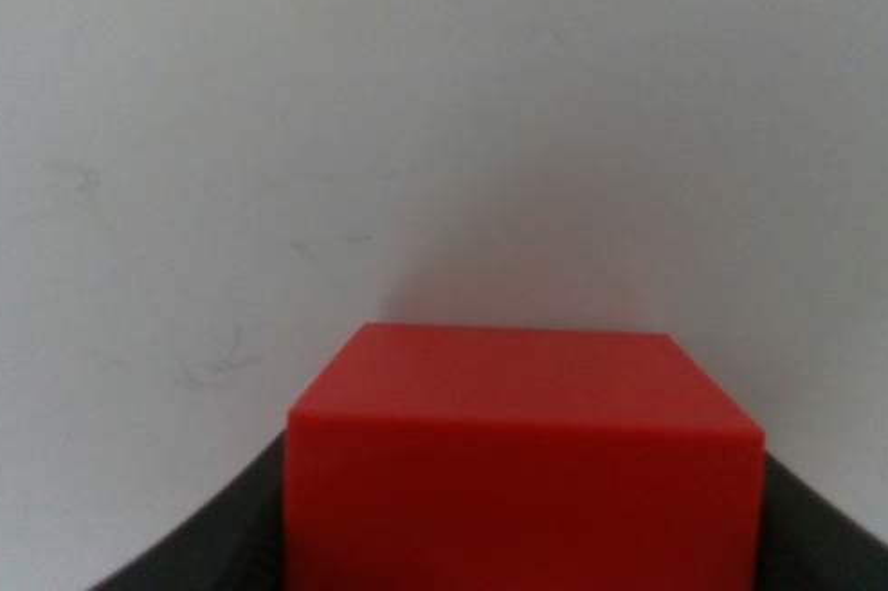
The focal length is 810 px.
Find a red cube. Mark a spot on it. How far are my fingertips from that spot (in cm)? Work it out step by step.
Where the fingertips would meet: at (509, 482), depth ≈ 11.9 cm
Red cube: at (521, 465), depth ≈ 9.2 cm
Ahead = object depth - fingertip depth = 9.2 - 11.9 = -2.7 cm
Right of the fingertips ≈ 0.0 cm
Down from the fingertips ≈ -0.9 cm
Distance = sqrt(ahead^2 + right^2 + down^2) = sqrt((-2.7)^2 + 0.0^2 + (-0.9)^2) = 2.8 cm
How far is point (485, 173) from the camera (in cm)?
14.9
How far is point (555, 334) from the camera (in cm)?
14.9
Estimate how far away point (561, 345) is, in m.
0.139
